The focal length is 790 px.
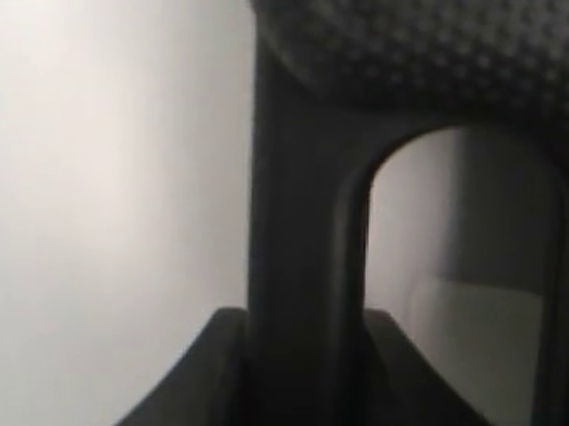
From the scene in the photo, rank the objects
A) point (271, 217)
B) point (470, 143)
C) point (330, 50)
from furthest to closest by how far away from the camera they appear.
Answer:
point (470, 143) > point (271, 217) > point (330, 50)

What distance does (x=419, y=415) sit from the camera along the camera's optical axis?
0.09m

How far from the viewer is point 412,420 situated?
84 mm

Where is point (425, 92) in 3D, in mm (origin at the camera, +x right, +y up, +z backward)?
(13, 11, -73)

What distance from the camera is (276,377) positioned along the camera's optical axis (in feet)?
0.32

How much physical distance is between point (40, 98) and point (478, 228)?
78mm

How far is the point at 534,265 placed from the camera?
13.3cm

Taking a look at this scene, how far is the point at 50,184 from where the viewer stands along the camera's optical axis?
0.14 m

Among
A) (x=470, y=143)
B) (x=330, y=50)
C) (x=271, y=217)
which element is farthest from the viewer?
(x=470, y=143)

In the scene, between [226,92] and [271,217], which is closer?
[271,217]

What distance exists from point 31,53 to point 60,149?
1.7 centimetres

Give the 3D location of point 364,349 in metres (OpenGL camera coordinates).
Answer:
(0.010, -0.018, -0.102)

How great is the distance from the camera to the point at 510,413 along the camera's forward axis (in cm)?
13.8

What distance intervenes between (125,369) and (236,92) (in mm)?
55

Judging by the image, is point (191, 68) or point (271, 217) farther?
point (191, 68)

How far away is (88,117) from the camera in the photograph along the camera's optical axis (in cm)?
13.7

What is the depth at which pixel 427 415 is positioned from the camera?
8.5 cm

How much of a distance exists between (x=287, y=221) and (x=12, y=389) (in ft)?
0.28

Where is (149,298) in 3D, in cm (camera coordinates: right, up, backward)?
(-2.4, -1.5, -14.2)

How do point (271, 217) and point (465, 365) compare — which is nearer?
point (271, 217)

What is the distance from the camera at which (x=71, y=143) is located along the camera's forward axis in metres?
0.14

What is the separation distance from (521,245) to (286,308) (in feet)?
0.18

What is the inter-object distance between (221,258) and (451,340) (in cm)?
4.2
